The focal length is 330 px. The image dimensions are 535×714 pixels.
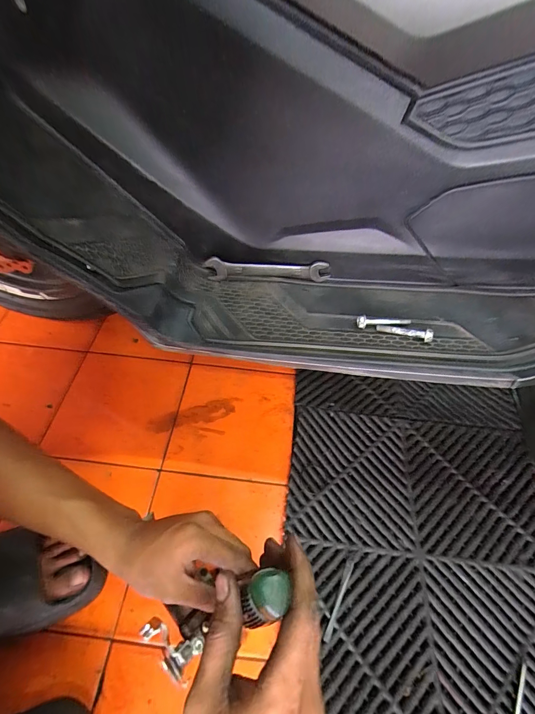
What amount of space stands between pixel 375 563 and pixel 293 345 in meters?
0.355

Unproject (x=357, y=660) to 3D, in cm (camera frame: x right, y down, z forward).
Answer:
(10.7, 36.2, 39.4)

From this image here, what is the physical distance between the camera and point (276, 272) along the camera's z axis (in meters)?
0.337

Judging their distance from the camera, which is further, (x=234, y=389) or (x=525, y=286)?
(x=234, y=389)

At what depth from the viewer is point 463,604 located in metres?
0.431

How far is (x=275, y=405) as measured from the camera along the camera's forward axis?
583mm

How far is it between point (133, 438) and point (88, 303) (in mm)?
255

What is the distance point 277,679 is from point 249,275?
30.6 cm

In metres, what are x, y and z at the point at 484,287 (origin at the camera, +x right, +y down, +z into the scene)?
(0.202, -0.065, 0.307)

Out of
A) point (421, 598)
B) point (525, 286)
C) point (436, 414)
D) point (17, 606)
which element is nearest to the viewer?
point (525, 286)

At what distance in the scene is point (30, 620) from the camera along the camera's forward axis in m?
0.372

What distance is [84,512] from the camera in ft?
1.026

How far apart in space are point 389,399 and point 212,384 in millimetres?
324

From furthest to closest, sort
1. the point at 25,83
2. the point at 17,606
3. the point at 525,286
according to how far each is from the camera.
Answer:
the point at 17,606
the point at 525,286
the point at 25,83

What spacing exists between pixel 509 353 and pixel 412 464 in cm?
32.3

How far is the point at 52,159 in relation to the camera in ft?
0.825

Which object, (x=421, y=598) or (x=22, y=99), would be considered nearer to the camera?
(x=22, y=99)

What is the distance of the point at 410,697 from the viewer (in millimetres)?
378

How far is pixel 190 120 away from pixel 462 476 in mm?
600

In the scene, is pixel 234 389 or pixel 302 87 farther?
pixel 234 389

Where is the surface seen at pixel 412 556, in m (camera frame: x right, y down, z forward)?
(0.200, 0.277, 0.457)

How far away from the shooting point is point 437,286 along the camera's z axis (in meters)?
0.317

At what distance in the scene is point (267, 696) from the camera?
0.169m
